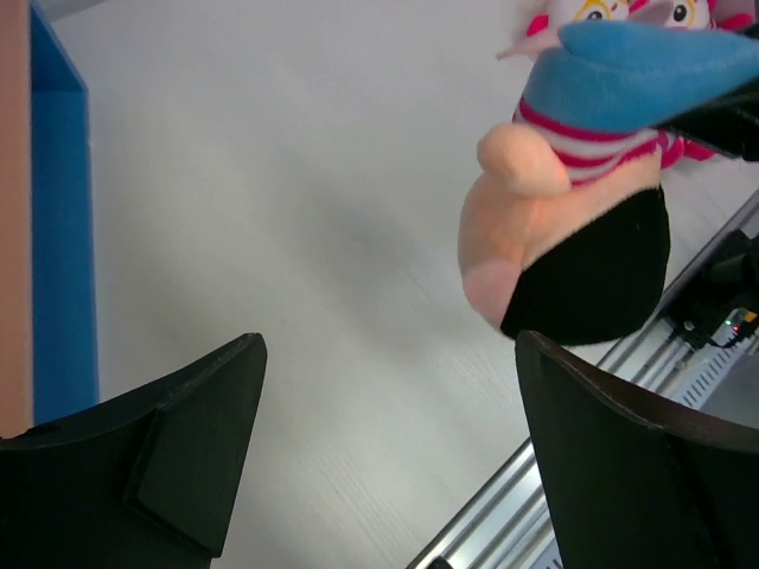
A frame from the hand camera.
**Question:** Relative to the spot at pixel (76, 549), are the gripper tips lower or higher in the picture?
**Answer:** The gripper tips are higher in the picture.

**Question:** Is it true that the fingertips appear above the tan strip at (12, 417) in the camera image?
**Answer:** Yes.

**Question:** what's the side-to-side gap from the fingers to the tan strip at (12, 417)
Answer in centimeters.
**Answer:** 24.6 cm left.

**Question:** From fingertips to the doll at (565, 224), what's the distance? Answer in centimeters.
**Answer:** Something like 9.8 cm.

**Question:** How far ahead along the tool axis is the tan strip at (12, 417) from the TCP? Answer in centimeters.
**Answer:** About 4.3 cm.

